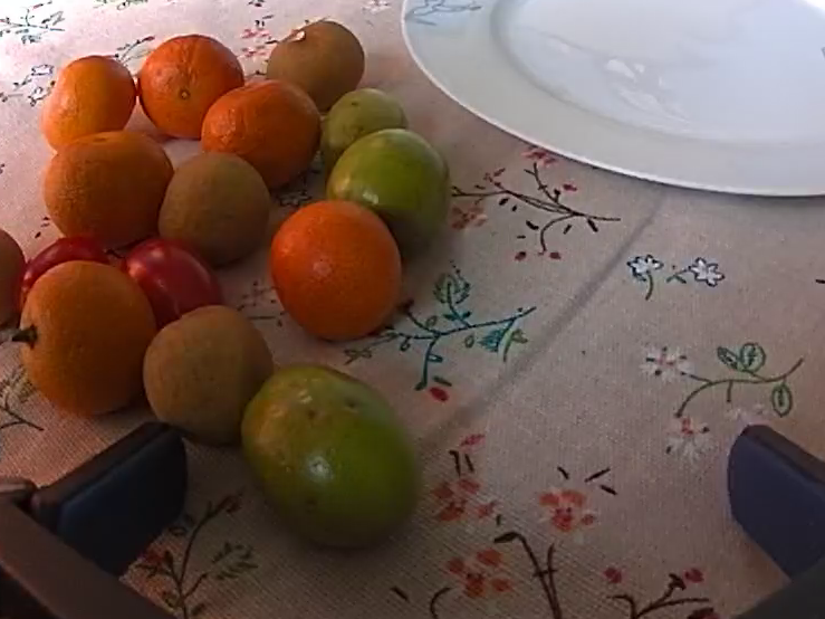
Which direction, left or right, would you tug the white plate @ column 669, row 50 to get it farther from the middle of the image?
Right.
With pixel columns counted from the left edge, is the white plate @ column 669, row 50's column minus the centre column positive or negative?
Positive.
